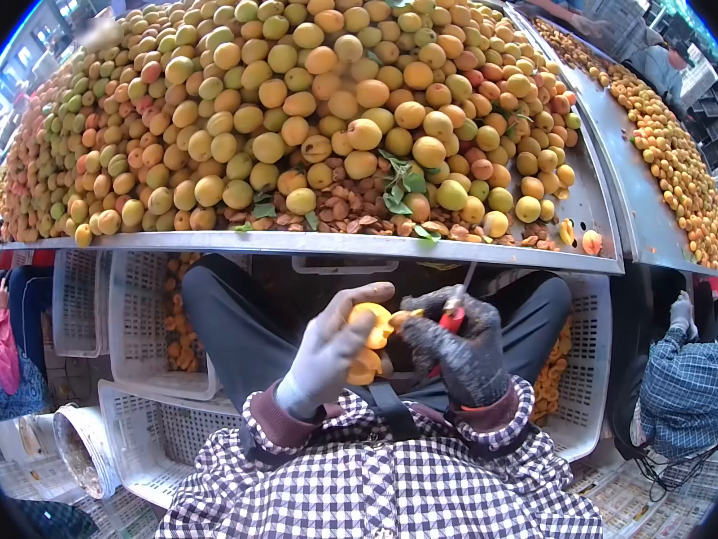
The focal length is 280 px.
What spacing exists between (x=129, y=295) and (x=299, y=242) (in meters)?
0.641

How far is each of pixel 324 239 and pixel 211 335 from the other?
0.676 ft

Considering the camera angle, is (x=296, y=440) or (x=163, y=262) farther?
(x=163, y=262)

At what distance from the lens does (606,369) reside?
482mm

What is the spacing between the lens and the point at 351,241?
0.348 metres

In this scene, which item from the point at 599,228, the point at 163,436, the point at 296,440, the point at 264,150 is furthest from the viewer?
the point at 163,436

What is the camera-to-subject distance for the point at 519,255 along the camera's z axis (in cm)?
34.9

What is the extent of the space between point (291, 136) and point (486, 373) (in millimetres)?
366

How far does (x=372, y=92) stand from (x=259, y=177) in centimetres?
20.4

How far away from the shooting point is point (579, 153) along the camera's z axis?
17.28 inches

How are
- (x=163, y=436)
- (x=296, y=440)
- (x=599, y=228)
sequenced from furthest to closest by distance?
(x=163, y=436) > (x=599, y=228) > (x=296, y=440)

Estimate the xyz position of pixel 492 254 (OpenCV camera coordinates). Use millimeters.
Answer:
(184, -21, 348)

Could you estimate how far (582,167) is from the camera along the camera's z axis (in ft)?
1.440

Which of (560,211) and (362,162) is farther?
(560,211)

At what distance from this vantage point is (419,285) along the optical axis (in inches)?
33.67

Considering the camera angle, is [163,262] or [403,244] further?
[163,262]

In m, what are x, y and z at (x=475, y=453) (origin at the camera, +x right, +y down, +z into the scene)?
(0.139, 0.218, 0.253)

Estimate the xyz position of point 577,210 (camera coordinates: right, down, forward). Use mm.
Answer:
(452, -125, 427)

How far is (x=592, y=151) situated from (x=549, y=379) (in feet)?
2.119

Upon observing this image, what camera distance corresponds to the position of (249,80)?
31.8 centimetres

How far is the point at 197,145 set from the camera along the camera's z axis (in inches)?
13.04

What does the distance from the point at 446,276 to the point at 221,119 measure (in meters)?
0.698

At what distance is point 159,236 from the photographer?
0.350 meters
